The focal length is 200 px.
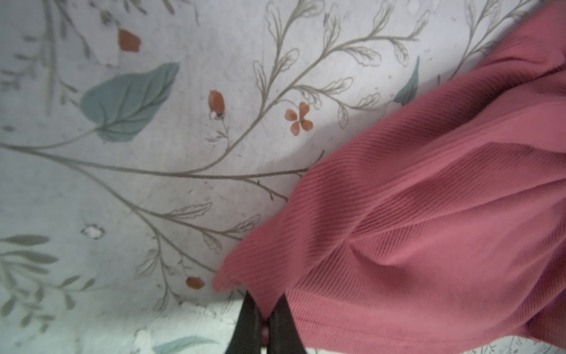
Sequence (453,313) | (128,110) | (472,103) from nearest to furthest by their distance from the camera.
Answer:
(128,110)
(472,103)
(453,313)

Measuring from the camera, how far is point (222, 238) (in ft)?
0.282

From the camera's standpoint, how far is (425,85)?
9.4 centimetres

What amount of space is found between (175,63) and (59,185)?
0.177ft

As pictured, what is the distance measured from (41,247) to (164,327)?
0.184 feet

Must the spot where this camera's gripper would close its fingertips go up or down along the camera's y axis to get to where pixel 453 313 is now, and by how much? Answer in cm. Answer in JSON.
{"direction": "down", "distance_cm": 3.4}

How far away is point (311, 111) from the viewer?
0.083m

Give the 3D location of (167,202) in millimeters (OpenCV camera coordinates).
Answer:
(-38, 10, 76)

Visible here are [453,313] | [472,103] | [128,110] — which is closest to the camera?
[128,110]

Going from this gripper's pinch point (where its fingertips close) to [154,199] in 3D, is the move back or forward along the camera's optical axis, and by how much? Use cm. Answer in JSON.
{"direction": "back", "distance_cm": 1.9}

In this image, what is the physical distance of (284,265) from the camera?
8.2 cm

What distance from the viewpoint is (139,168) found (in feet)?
0.232

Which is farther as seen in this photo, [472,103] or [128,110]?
[472,103]

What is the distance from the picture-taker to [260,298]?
7.7 centimetres

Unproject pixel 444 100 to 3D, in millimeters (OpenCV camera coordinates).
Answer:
(82, -32, 91)

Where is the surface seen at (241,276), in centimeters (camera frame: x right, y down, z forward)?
(-1.1, 4.0, 8.4)

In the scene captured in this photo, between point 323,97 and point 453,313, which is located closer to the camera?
point 323,97

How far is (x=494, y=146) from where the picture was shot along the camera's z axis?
9.7cm

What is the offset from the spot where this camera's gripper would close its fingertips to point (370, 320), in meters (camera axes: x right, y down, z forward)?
(0.060, 0.028, 0.020)

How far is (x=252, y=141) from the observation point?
79 millimetres

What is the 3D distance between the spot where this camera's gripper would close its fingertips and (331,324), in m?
0.049

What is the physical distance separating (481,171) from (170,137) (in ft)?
0.464

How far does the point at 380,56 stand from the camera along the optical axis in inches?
3.33

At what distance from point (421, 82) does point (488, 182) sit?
0.184 ft

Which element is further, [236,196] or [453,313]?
[453,313]

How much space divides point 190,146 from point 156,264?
4.8 centimetres

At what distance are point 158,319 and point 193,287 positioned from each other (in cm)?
2.0
